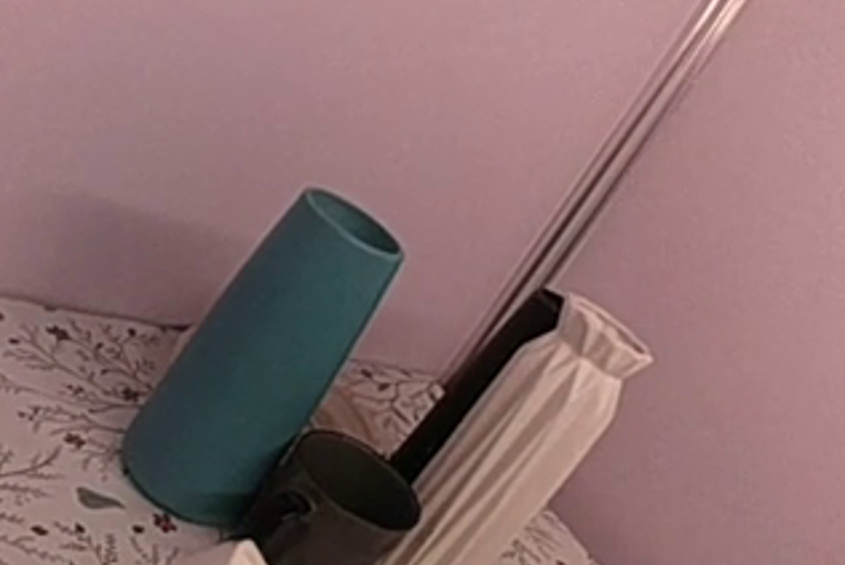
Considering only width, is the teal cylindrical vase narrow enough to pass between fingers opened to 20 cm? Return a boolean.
true
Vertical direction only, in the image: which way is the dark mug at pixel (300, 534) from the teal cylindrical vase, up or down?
down
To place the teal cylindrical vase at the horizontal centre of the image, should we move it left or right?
right
